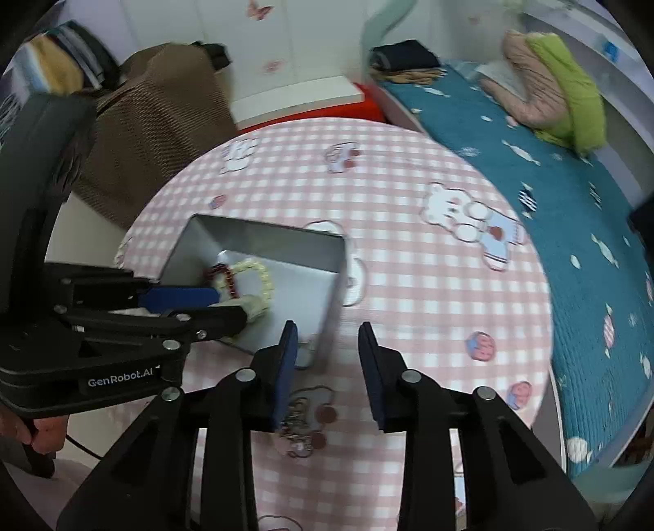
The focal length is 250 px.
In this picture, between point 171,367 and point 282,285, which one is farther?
point 282,285

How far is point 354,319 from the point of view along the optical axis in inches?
8.37

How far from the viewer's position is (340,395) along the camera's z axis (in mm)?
184

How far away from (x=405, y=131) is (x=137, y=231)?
42.2 centimetres

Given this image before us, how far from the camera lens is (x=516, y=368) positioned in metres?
0.17

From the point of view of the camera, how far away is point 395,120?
973 mm

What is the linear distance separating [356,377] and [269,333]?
3.27 inches

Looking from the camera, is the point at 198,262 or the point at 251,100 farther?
the point at 251,100

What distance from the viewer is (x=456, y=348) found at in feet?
0.62

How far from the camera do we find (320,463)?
158 mm

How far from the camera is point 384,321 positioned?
0.21m

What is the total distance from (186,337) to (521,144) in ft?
3.83

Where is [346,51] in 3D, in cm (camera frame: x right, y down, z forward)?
(10.2, -112.9, 96.6)

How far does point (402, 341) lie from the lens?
0.20 metres

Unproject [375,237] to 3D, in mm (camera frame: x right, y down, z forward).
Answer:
(48, -28, 246)

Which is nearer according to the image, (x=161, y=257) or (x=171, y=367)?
(x=171, y=367)

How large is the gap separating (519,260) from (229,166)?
0.39 metres

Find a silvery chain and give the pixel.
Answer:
[296, 425]
